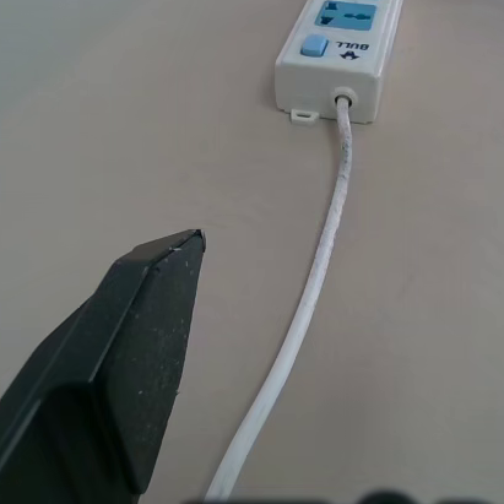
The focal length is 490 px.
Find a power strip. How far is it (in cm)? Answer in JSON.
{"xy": [335, 53], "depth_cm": 24.9}
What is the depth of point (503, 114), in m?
0.276
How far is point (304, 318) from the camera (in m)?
0.177
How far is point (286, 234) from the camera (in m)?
0.213
